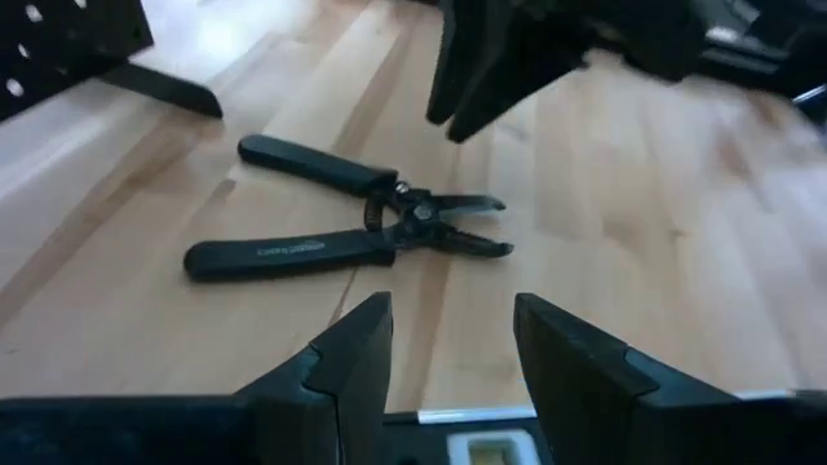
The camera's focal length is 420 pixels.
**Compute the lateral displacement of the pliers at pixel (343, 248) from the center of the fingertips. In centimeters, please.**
4.6 cm to the left

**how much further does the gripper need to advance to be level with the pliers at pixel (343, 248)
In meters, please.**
about 0.089 m

